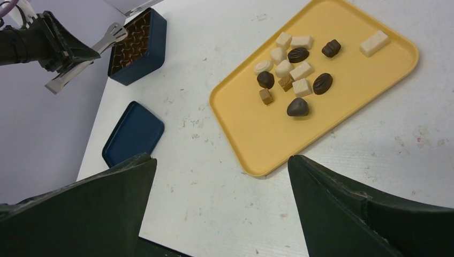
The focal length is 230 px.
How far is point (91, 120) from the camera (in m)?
0.82
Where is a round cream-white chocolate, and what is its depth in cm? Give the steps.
Position in the image: (264, 66)
Edges: (254, 69), (272, 64)
Apparent span = sqrt((272 - 254)**2 + (69 - 64)**2) = 19 px
Actual span ~ 3.6 cm
Depth = focal length * actual span / apparent span = 230 * 3.6 / 19 = 43.6 cm
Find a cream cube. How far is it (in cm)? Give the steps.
Position in the image: (303, 70)
Edges: (292, 78), (309, 65)
Apparent span = sqrt((309 - 292)**2 + (78 - 65)**2) = 21 px
Actual span ~ 3.4 cm
Depth = focal length * actual span / apparent span = 230 * 3.4 / 21 = 37.2 cm
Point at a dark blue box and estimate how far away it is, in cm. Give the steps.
Position in the image: (137, 55)
Edges: (122, 83), (160, 15)
Apparent span = sqrt((160 - 122)**2 + (83 - 15)**2) = 78 px
Actual span ~ 23.2 cm
Depth = focal length * actual span / apparent span = 230 * 23.2 / 78 = 68.4 cm
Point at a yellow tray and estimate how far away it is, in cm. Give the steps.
Position in the image: (269, 136)
Edges: (225, 133), (381, 23)
Apparent span = sqrt((381 - 225)**2 + (133 - 23)**2) = 191 px
Actual span ~ 30.8 cm
Depth = focal length * actual span / apparent span = 230 * 30.8 / 191 = 37.1 cm
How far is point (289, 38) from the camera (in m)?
0.42
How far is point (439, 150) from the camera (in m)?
0.27
